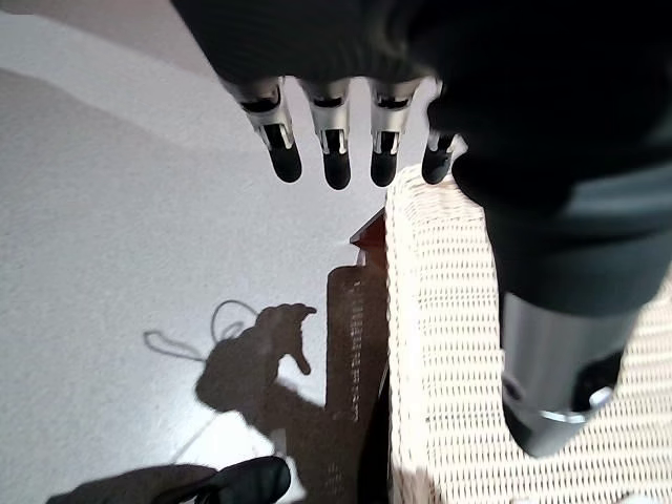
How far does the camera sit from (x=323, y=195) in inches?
24.97

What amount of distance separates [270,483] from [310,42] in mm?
504

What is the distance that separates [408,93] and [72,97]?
73.2 centimetres

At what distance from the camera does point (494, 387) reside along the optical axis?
0.275 m

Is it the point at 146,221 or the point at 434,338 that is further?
the point at 146,221

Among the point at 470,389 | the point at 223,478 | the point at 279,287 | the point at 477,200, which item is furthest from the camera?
the point at 279,287

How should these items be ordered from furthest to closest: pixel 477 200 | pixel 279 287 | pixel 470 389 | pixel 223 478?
pixel 279 287 > pixel 223 478 > pixel 470 389 > pixel 477 200

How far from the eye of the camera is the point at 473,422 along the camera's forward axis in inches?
10.34

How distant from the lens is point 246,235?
1.861ft

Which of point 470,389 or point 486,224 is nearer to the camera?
point 486,224

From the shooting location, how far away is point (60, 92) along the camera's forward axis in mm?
589

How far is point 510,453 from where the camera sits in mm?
256

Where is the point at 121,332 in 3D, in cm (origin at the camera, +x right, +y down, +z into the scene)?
(-31.9, 8.8, 47.4)

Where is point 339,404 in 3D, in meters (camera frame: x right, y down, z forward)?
(-0.006, 0.207, 0.508)

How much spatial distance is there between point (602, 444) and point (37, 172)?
80.8 centimetres

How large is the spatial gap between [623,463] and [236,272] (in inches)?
20.13

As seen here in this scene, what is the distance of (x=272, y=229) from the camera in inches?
22.93

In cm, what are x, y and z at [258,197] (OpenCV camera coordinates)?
(-15.4, -13.3, 60.0)

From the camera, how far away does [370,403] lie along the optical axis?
1.696 ft

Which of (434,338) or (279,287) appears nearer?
(434,338)

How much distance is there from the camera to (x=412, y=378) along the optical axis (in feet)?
0.810

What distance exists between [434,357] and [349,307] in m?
0.293

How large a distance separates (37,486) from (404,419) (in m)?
0.476
